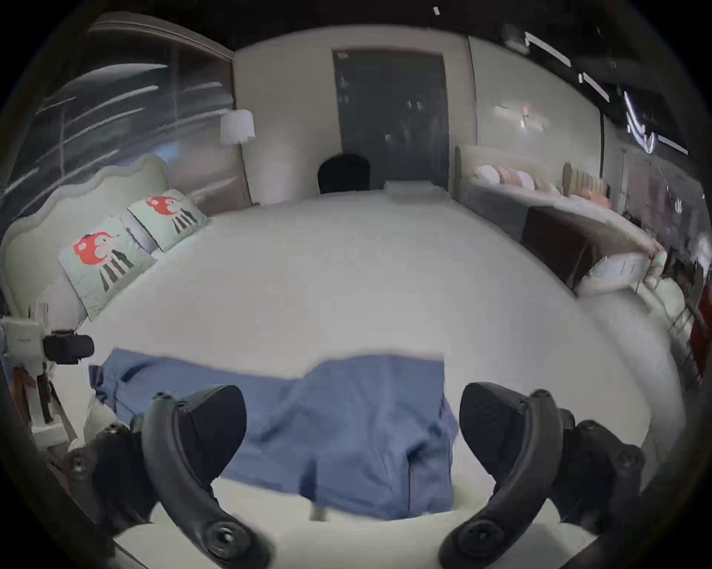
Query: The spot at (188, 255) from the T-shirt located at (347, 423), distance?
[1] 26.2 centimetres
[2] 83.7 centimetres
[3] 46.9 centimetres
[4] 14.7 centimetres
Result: [2] 83.7 centimetres
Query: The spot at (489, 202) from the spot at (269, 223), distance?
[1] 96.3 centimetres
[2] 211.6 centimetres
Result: [2] 211.6 centimetres
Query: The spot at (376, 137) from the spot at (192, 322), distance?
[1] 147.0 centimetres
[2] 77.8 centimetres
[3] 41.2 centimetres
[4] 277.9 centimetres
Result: [4] 277.9 centimetres
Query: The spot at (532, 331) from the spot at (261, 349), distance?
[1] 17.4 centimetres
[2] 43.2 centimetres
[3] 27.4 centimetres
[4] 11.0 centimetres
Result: [2] 43.2 centimetres
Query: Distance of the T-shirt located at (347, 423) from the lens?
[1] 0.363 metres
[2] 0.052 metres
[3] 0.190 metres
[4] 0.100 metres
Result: [3] 0.190 metres
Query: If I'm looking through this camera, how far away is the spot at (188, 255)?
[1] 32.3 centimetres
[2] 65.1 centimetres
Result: [2] 65.1 centimetres
